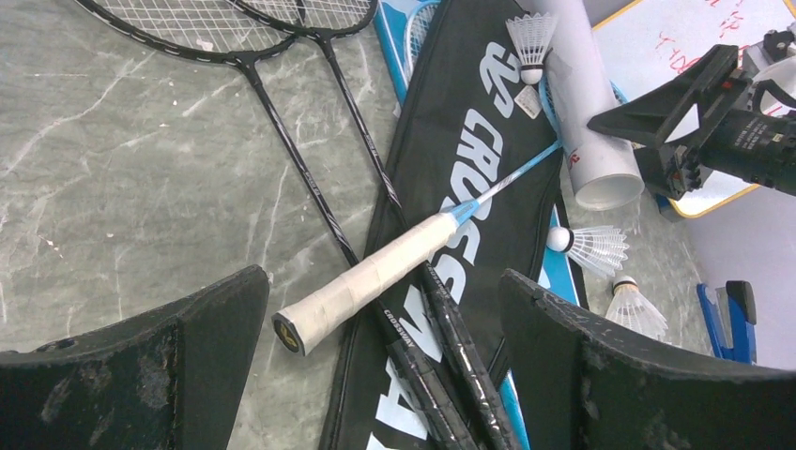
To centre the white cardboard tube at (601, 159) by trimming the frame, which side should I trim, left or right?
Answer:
left
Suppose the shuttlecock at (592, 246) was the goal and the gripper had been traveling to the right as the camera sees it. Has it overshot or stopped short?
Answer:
stopped short
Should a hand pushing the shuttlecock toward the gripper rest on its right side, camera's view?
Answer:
yes
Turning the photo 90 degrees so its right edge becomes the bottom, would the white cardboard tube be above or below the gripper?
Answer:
below
